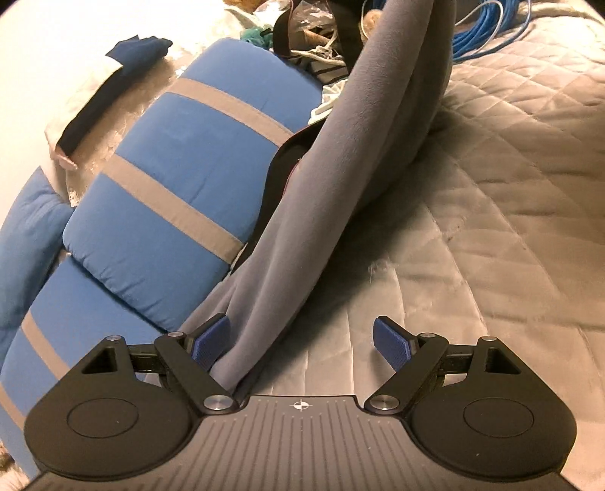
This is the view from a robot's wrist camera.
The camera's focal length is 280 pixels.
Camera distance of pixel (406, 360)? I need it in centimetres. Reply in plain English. That's 9.9 cm.
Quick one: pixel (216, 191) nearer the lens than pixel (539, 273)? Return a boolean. false
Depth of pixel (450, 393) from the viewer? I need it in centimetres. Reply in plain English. Estimated at 5.9 cm.
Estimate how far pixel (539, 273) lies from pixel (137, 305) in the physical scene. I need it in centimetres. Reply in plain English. roughly 52.8 cm
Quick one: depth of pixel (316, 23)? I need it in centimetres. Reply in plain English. About 45.2 cm.
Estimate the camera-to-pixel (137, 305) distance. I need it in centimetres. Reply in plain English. About 43.1 cm.
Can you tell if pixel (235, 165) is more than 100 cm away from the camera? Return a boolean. false
